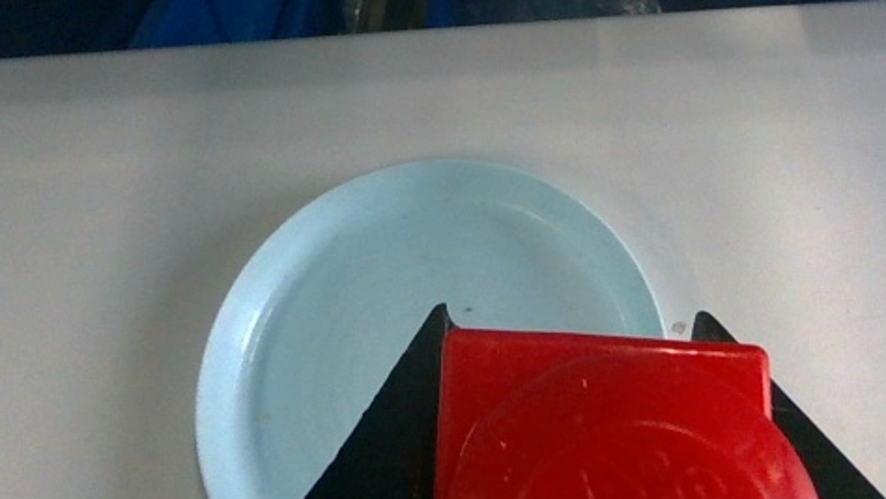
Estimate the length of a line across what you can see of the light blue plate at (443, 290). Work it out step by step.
True span ≈ 18.0 cm
Endpoints: (196, 425), (589, 212)
Span in pixels = √((589 - 196)² + (425 - 212)²) = 447 px
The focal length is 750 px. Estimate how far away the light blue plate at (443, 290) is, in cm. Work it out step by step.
Depth = focal length × true span / span in pixels = 750 × 18.0 / 447 = 30.2 cm
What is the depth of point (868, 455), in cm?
28.3
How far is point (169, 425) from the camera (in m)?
0.304
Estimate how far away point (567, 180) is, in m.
0.354
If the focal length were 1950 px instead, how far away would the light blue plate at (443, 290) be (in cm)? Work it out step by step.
Depth = focal length × true span / span in pixels = 1950 × 18.0 / 447 = 78.5 cm
